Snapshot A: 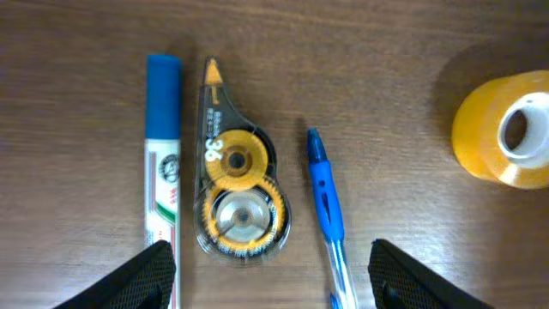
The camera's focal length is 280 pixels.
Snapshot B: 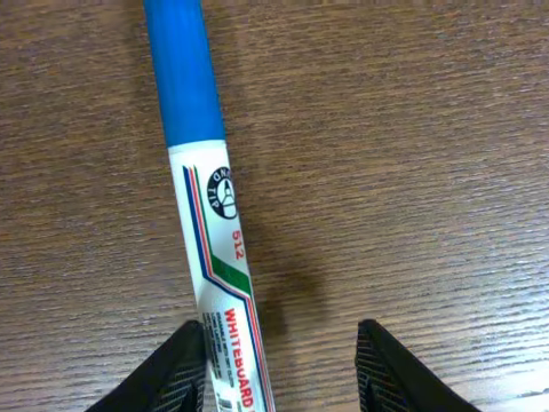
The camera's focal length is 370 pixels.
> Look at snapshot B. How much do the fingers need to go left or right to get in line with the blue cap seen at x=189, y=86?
Probably 2.3 cm to the left.
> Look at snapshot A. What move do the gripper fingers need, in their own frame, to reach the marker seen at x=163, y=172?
5.1 cm to the left, 0.8 cm up and 4.2 cm forward in the gripper frame.
